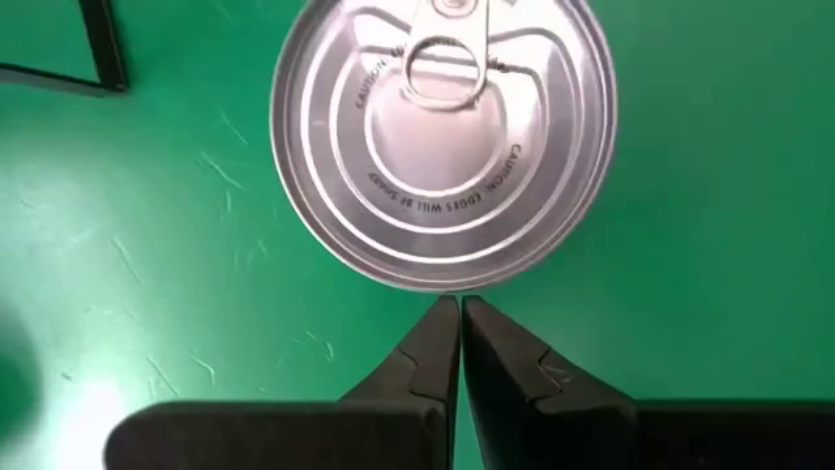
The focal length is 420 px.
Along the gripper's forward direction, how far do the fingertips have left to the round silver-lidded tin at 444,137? Around 2.2 cm.
